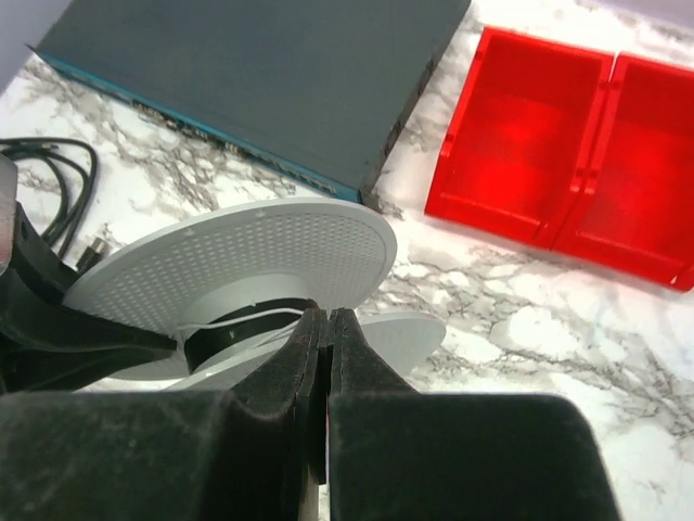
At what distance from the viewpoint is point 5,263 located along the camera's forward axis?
147 millimetres

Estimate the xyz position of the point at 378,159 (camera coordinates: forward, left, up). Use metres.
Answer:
(0.433, -0.030, 0.105)

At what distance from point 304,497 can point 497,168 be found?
0.430m

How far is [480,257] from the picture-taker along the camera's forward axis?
427 millimetres

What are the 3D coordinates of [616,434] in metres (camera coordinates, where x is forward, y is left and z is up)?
(0.375, -0.238, -0.153)

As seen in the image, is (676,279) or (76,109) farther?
(76,109)

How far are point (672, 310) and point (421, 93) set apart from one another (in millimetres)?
330

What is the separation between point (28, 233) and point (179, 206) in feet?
1.055

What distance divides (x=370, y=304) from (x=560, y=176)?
21.8 cm

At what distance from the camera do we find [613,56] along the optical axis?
14.88 inches

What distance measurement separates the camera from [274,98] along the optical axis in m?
0.451

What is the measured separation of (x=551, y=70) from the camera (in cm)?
40.8

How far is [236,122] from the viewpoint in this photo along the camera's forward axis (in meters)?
0.450

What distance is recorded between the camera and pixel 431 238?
1.438 feet

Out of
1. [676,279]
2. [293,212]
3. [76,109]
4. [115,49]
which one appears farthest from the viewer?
[76,109]

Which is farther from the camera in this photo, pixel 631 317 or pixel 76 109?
pixel 76 109

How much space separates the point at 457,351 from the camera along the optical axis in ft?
1.341

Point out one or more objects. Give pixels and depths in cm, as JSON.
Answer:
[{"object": "red two-compartment tray", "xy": [542, 140], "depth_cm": 44.5}, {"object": "discs", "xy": [249, 261], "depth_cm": 20.8}, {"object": "flat dark grey box", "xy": [272, 76], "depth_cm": 45.8}]
